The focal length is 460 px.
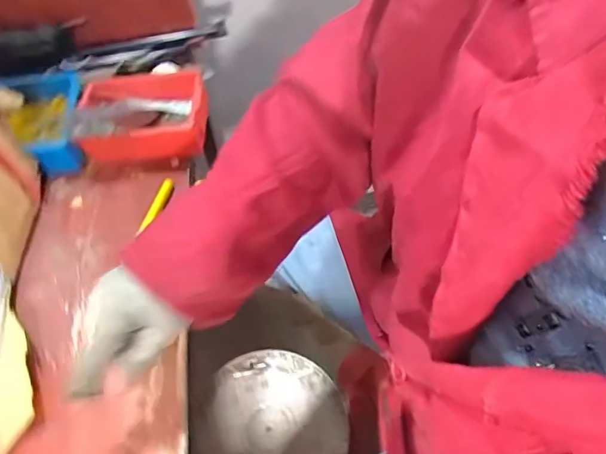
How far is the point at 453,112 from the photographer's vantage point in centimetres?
25.6

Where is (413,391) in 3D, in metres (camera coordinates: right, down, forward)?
(0.079, 0.117, 0.328)

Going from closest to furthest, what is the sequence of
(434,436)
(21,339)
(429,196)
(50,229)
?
1. (429,196)
2. (434,436)
3. (21,339)
4. (50,229)

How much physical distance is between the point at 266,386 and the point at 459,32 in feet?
2.194

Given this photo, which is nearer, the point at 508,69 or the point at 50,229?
the point at 508,69

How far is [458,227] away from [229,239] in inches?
6.92

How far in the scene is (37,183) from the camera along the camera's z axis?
51.3 centimetres

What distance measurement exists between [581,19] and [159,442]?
419 millimetres

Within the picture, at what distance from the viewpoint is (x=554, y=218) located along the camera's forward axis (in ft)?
0.639

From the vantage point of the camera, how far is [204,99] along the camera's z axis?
22.56 inches

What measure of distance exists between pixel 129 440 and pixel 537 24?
0.424 m

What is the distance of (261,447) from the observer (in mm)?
719

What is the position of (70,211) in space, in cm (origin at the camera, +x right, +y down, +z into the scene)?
(-26.9, -1.8, 53.6)

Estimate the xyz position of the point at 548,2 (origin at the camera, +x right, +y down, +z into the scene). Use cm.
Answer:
(10.1, -9.3, 19.1)

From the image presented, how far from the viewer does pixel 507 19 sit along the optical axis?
212 millimetres

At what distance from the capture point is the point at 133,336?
34.4cm

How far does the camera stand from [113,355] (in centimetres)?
34.0

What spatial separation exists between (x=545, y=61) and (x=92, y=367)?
0.338 m

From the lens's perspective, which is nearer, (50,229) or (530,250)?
(530,250)

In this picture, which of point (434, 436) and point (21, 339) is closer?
point (434, 436)

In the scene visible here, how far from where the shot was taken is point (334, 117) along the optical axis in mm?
369

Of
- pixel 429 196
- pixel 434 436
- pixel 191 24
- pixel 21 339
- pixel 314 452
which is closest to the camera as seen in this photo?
pixel 429 196

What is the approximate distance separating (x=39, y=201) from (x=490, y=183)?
19.03 inches
